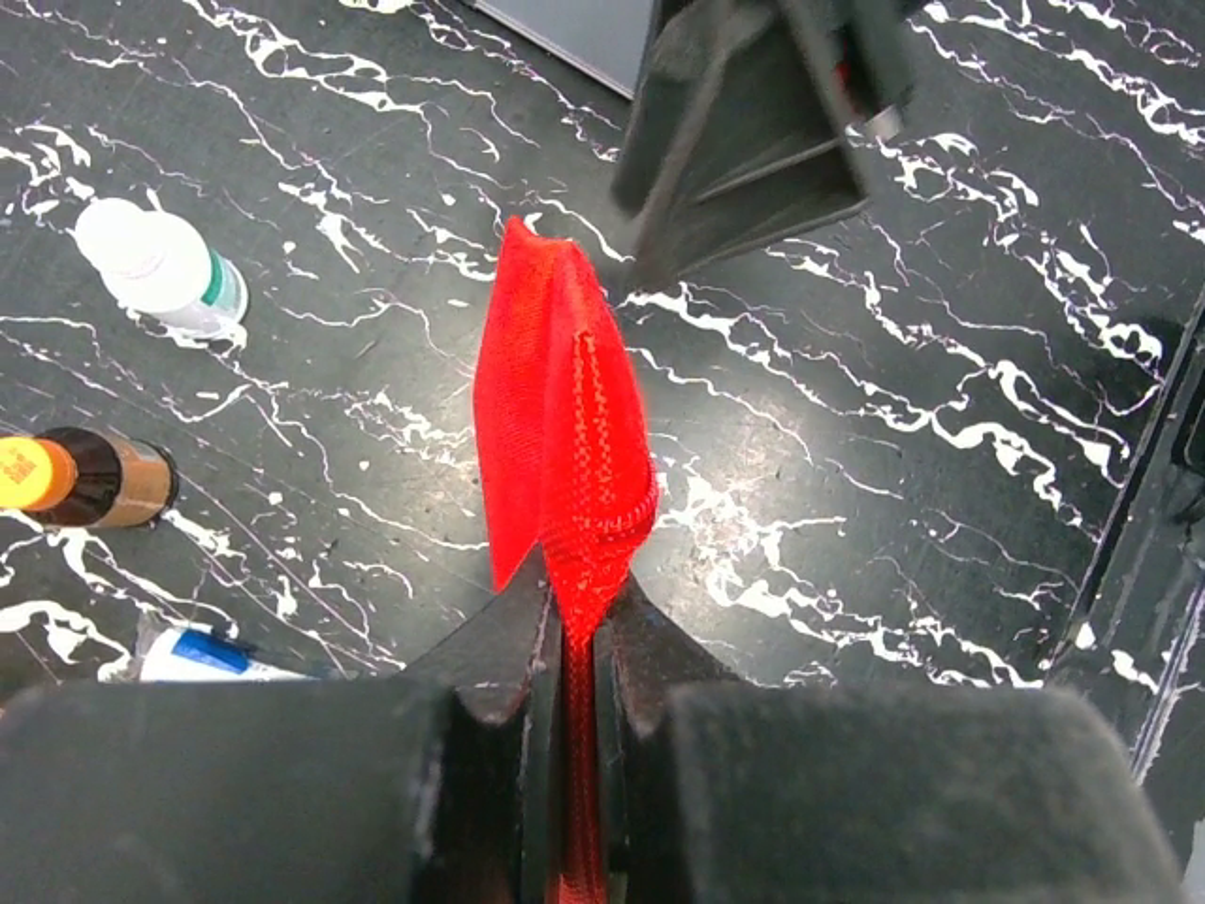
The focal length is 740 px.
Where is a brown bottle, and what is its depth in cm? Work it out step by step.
Pixel: (68, 475)
Endpoints: (88, 430), (88, 526)
Size in the image = 526 - 430 = 96 px
Physical size ≈ 4.2 cm
Depth = focal length · physical size / size in the image = 740 · 4.2 / 96 = 32.4 cm
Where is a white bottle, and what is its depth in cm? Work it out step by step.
Pixel: (160, 272)
Endpoints: (139, 311), (182, 222)
Size in the image = √((182 - 139)² + (311 - 222)²) = 99 px
Physical size ≈ 4.5 cm
Depth = focal length · physical size / size in the image = 740 · 4.5 / 99 = 33.6 cm
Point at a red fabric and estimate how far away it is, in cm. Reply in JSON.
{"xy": [558, 413], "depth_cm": 10.0}
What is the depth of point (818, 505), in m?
0.429
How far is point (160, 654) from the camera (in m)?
0.351
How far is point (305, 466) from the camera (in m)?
0.392
